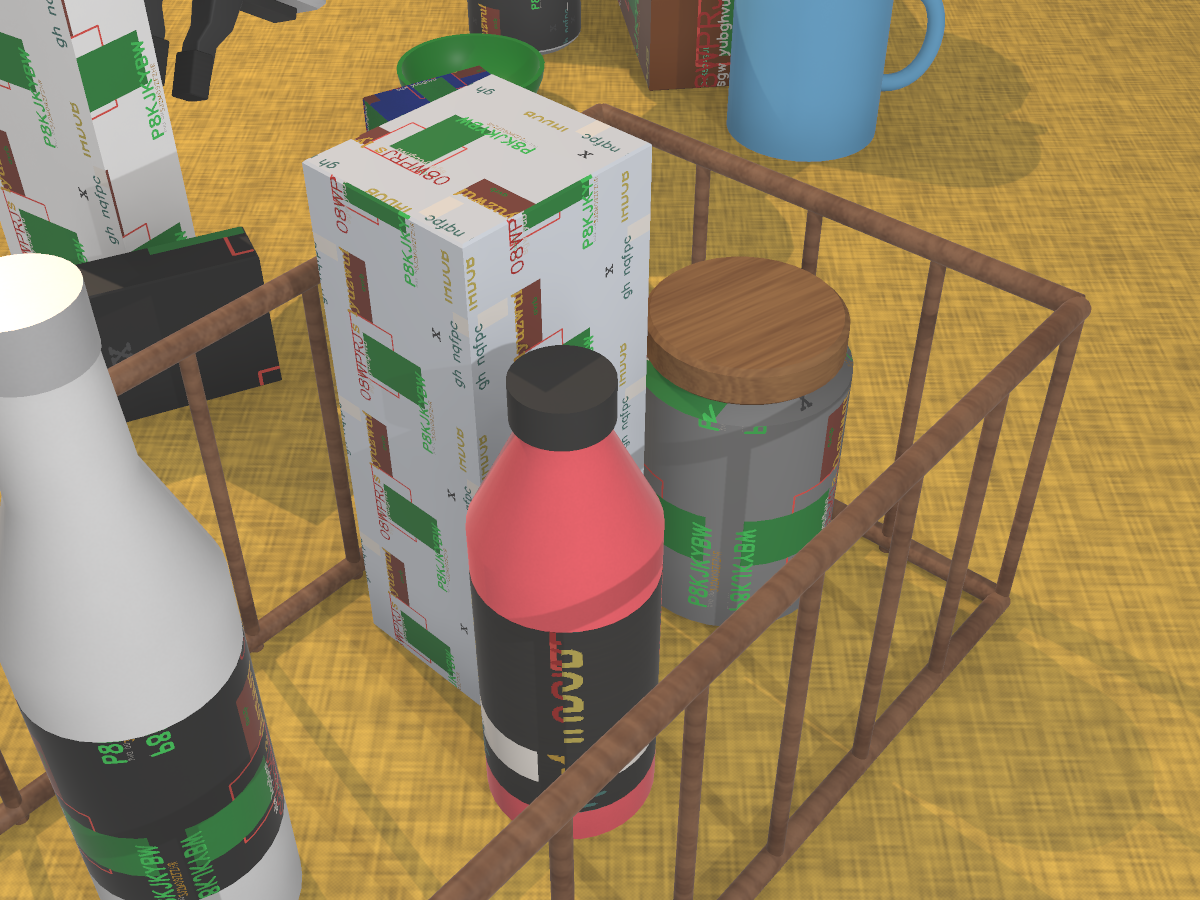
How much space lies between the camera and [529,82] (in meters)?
0.813

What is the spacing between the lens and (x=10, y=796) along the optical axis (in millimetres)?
461

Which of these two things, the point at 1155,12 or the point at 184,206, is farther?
the point at 1155,12

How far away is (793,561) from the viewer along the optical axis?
0.360 m

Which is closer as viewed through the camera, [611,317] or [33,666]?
[33,666]

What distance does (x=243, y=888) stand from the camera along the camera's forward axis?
41.4 cm

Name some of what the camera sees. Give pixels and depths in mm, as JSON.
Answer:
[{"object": "bottle", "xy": [564, 586], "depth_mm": 388}]

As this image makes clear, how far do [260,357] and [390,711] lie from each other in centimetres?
20.6

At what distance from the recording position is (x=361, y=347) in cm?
43.8

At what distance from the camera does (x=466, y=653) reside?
494mm

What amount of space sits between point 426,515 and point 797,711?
13.9 centimetres

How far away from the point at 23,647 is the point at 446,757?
18.4 centimetres

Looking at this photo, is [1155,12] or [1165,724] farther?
[1155,12]

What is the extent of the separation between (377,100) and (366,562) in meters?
0.282

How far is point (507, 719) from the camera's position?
1.429ft

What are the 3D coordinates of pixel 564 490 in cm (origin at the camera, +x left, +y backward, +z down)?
(1.0, -38.1, 1.1)

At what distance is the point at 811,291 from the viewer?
49.0 cm

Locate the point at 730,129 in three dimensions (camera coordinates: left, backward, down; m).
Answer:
(-0.077, -0.831, -0.189)
